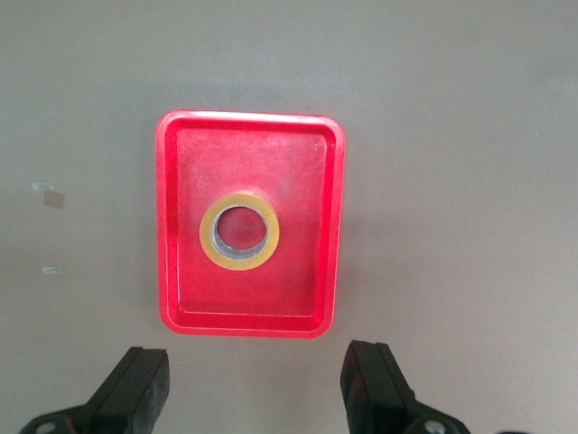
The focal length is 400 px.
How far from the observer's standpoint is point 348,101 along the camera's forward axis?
569 mm

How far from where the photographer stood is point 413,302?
62.6 cm

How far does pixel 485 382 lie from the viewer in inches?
25.78

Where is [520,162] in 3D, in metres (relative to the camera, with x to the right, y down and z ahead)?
(0.345, -0.081, 0.590)

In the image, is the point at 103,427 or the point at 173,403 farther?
the point at 173,403

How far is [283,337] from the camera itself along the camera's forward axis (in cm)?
59.9

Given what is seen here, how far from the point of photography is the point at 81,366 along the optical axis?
633mm

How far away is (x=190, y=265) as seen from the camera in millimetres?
608

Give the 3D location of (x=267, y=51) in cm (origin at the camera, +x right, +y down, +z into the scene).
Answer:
(-3.1, -23.1, 55.5)

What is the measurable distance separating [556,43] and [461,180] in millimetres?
226

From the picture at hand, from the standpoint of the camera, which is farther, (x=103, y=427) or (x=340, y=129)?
(x=340, y=129)

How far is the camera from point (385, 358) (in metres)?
0.21

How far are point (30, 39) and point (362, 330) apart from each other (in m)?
0.65

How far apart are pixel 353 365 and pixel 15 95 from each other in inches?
23.81

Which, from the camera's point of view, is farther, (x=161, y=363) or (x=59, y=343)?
(x=59, y=343)

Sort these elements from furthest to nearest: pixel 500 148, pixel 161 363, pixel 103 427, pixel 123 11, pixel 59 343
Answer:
pixel 59 343
pixel 500 148
pixel 123 11
pixel 161 363
pixel 103 427

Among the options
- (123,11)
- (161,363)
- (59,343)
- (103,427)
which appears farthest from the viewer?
(59,343)

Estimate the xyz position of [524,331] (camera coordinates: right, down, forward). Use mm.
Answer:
(385, 187, 639)

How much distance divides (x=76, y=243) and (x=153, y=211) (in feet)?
0.43

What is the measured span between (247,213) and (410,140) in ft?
0.86

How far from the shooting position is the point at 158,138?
0.55 m

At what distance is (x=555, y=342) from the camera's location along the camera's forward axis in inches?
25.34

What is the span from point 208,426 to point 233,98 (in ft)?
1.77
